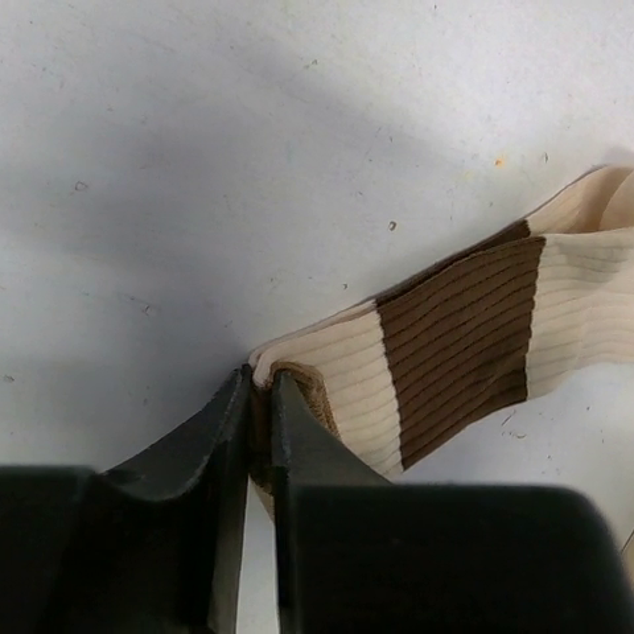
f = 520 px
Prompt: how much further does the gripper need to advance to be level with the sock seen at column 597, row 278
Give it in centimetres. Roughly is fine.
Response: 6 centimetres

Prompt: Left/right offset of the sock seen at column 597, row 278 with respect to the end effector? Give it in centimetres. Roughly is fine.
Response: 13 centimetres right

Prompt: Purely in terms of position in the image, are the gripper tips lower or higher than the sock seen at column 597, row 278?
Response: lower

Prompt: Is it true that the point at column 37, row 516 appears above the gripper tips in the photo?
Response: no

